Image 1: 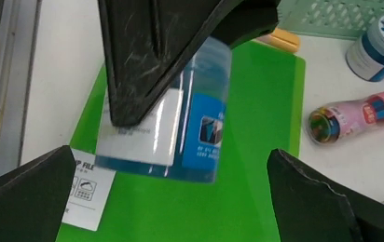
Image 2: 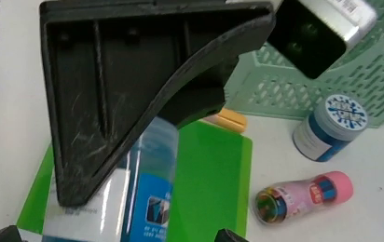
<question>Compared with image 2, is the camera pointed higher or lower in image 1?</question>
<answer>lower</answer>
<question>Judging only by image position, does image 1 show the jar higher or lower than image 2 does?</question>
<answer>higher</answer>
